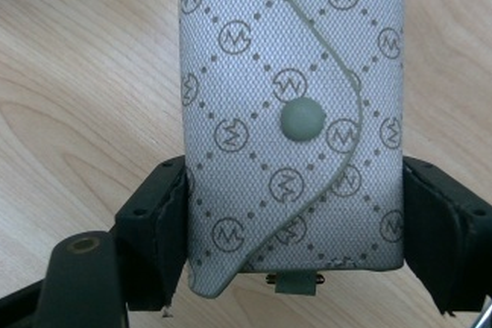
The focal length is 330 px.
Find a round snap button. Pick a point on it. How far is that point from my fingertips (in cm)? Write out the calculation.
Where the fingertips would meet: at (291, 175), depth ≈ 11.2 cm
Round snap button: at (293, 117), depth ≈ 7.9 cm
Forward = object depth − fingertip depth = 7.9 − 11.2 = -3.3 cm
Right of the fingertips ≈ -0.2 cm
Down from the fingertips ≈ -1.6 cm
Distance = √(forward² + right² + down²) = √((-3.3)² + (-0.2)² + (-1.6)²) = 3.7 cm
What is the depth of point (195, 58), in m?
0.08
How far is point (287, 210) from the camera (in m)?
0.08
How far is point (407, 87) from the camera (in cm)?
18.1
